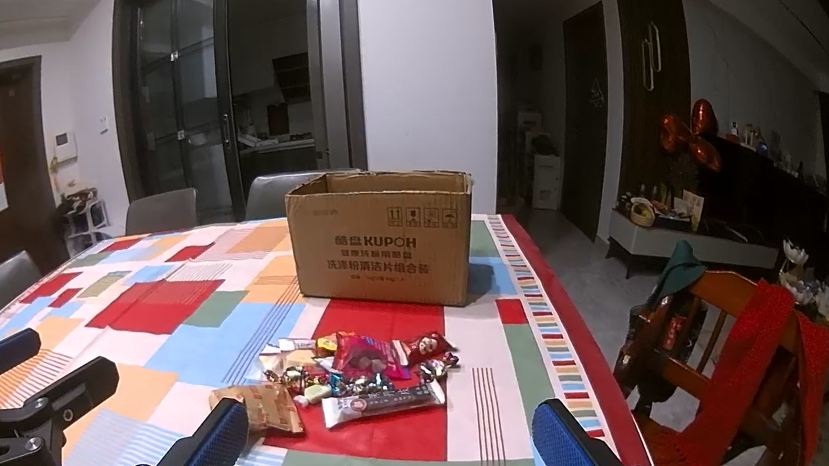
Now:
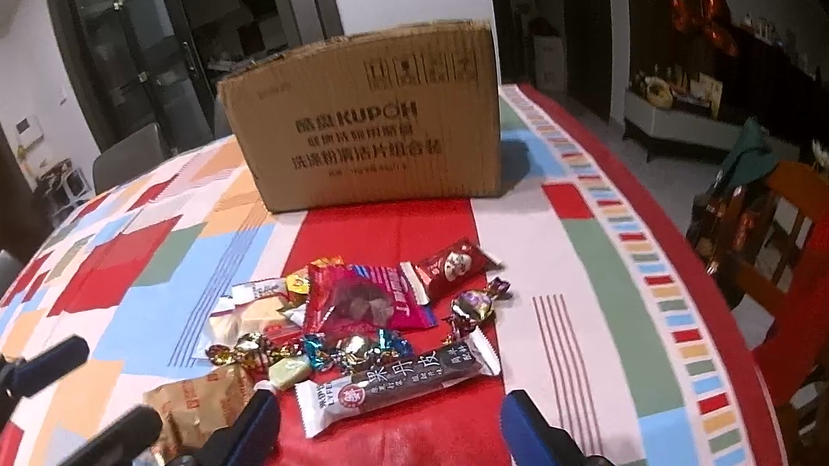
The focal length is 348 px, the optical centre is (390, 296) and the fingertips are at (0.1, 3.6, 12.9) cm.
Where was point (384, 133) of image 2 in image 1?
[392, 255]
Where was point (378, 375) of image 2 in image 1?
[374, 396]
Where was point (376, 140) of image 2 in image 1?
[386, 260]
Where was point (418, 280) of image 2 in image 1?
[402, 351]
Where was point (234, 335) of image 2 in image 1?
[280, 368]
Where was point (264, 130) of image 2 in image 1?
[311, 237]
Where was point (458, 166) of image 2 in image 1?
[438, 284]
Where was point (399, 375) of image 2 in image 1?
[386, 397]
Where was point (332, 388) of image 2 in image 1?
[347, 400]
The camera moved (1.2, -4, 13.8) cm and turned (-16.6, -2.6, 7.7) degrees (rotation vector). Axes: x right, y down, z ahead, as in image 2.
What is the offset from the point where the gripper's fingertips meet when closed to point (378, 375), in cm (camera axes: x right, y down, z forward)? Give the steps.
Match in image 1: (374, 396)
Lens distortion: small
With the camera's turn undone = (374, 396) rotated by (16.6, 2.6, -7.7) degrees = (397, 293)
Disparity in y = 293 - 375 = -82 px
Pixels from centre = 293 - 296 = -3 px
Depth = (focal length * move down - pixels from centre * move ahead) / disparity = (348 * (-4) - (-3) * 13.8) / (-82) = (-1392 - (-41.4)) / (-82) = -1350.6 / (-82) = 16.5 cm
Right of the camera = (x - centre x) * depth / focal length = (378 - 390) * 16.5 / 348 = -0.6 cm
Down from the camera = (y - centre y) * depth / focal length = (375 - 296) * 16.5 / 348 = 3.7 cm
Offset = (right, down, depth) - fingertips = (-0.6, 3.7, 16.5) - (0.1, 3.6, 12.9) = (-0.7, 0.1, 3.6) cm
Between the fingers? no
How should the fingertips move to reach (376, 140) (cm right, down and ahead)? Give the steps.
Match in image 1: (386, 260)
Lens distortion: too large to triangulate
Depth by eye ~ 26.6 cm
Right of the camera ~ -1.1 cm
Down from the camera ~ -12.8 cm
Offset = (right, down, depth) - fingertips = (-1.1, -12.8, 26.6) - (0.1, 3.6, 12.9) = (-1.2, -16.4, 13.7) cm
Between the fingers? no
